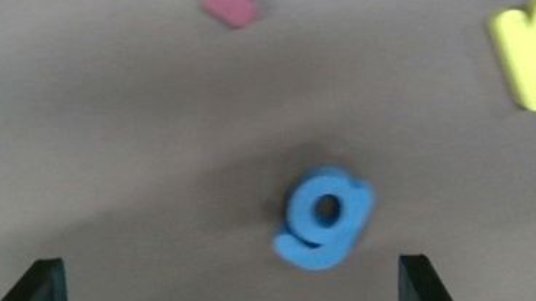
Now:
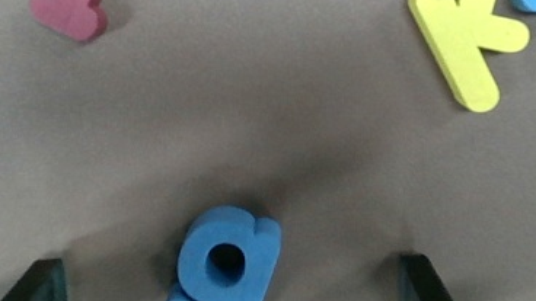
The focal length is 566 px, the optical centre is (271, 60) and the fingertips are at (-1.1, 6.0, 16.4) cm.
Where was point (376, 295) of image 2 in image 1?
[441, 245]
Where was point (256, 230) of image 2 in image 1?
[354, 186]
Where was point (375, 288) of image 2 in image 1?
[440, 239]
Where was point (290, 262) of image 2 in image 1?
[375, 214]
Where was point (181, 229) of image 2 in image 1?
[292, 181]
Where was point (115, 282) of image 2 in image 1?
[235, 219]
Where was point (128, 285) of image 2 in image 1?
[246, 222]
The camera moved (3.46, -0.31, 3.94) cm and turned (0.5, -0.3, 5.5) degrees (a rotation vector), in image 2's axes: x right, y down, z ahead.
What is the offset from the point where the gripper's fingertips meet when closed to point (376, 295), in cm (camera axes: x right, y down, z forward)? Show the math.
In image 1: (441, 245)
Lens distortion: small
With the camera's turn undone = (441, 245) rotated by (-0.5, 0.3, -5.5) degrees = (462, 233)
Parallax in x = 462 − 376 = 86 px
Pixels from centre = 462 − 271 = 191 px
Depth = (focal length × move right − pixels from centre × move ahead) / parallax = (566 × 3.46 − 191 × 3.94) / 86 = (1958.36 − 752.54) / 86 = 1205.82 / 86 = 14.0 cm
Right of the camera = (x − centre x) × depth / focal length = (376 − 271) × 14.0 / 566 = 2.6 cm
Down from the camera = (y − centre y) × depth / focal length = (295 − 60) × 14.0 / 566 = 5.8 cm
From the fingertips = (right, down, depth) − fingertips = (2.6, 5.8, 14.0) − (-1.1, 6.0, 16.4) = (3.7, -0.2, -2.4) cm
Is that point where the fingertips would close? maybe
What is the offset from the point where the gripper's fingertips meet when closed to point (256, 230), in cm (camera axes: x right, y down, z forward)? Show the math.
In image 1: (354, 186)
Lens distortion: small
With the camera's turn undone = (354, 186) rotated by (-0.5, 0.3, -5.5) degrees = (369, 183)
Parallax in x = 369 − 256 = 113 px
Pixels from centre = 369 − 271 = 98 px
Depth = (focal length × move right − pixels from centre × move ahead) / parallax = (566 × 3.46 − 98 × 3.94) / 113 = (1958.36 − 386.12) / 113 = 1572.24 / 113 = 13.9 cm
Right of the camera = (x − centre x) × depth / focal length = (256 − 271) × 13.9 / 566 = -0.4 cm
Down from the camera = (y − centre y) × depth / focal length = (230 − 60) × 13.9 / 566 = 4.2 cm
From the fingertips = (right, down, depth) − fingertips = (-0.4, 4.2, 13.9) − (-1.1, 6.0, 16.4) = (0.7, -1.8, -2.5) cm
Is that point where the fingertips would close? no
